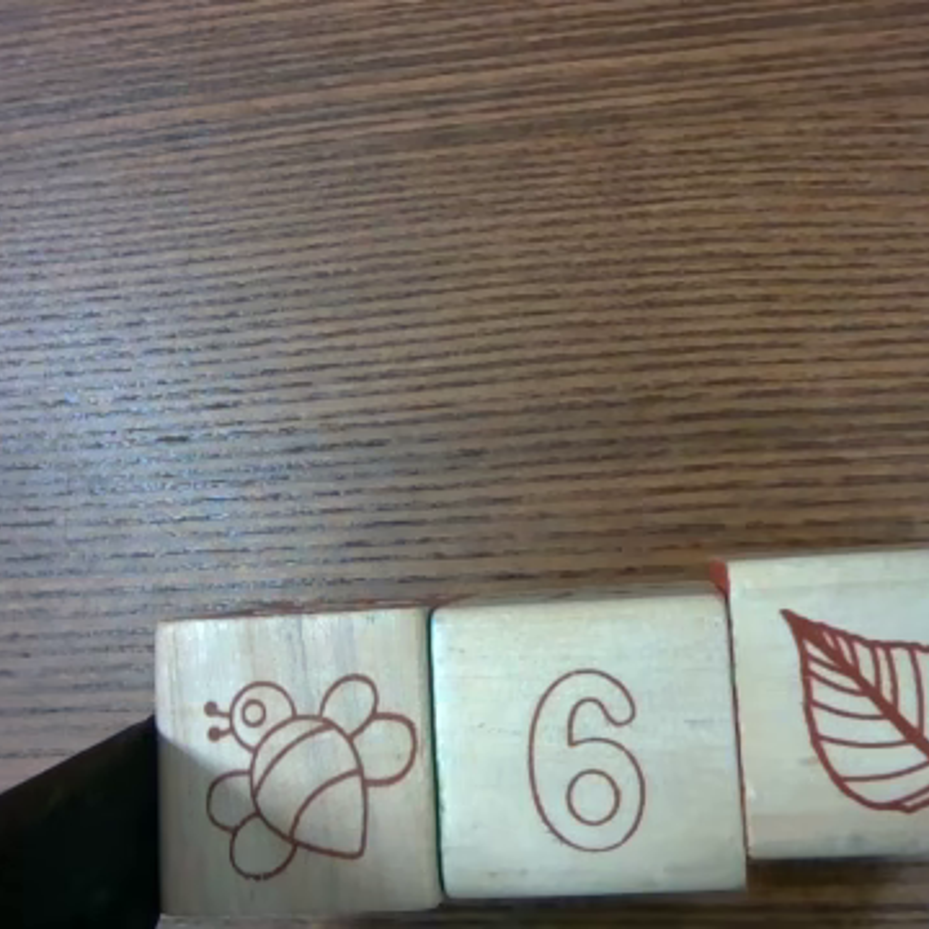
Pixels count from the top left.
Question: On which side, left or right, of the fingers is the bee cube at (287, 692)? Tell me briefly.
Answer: Horizontally, the bee cube at (287, 692) is offset from the gripper to the left.

